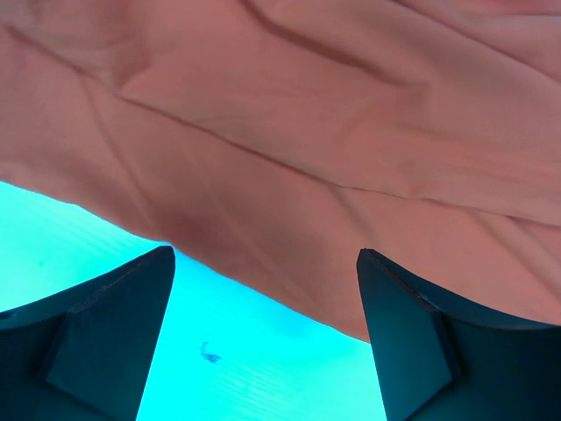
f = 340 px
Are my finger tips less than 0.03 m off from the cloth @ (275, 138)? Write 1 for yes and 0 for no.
0
